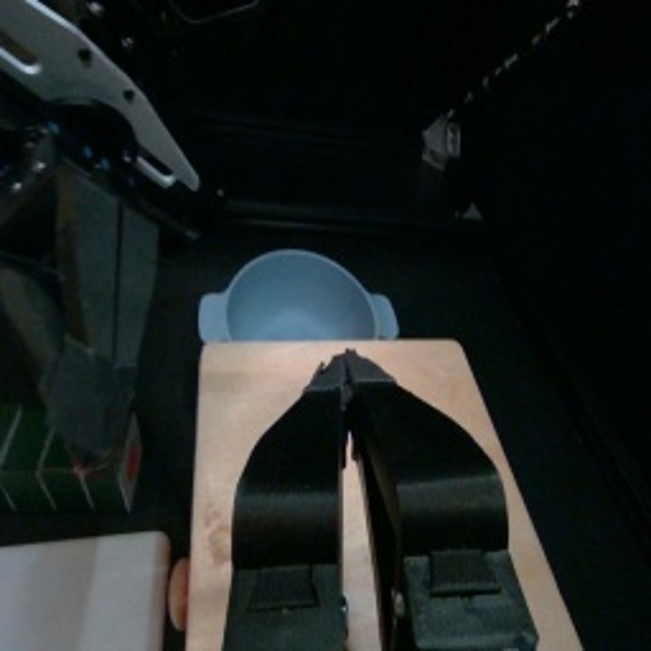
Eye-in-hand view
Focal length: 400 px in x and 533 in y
how far away is the point at x=316, y=415 from the camera in this shot
Roughly 97 mm.

The point at x=247, y=570 is it farther from camera than the point at x=329, y=420? Reply YES or NO.
NO

Depth estimate for the point at x=314, y=479, please.
It's about 76 mm away.

depth from camera for the point at x=278, y=514
It's about 72 mm away.

So how far is the point at x=474, y=461 from the point at x=316, y=415?
Roughly 37 mm.

Can you tell how far the point at x=303, y=581 is from the camera?
About 70 mm.

What's the camera depth reading for the point at x=474, y=461?
Maybe 78 mm.

Estimate the true distance between the point at x=303, y=581 and the point at x=247, y=570.
Around 10 mm.

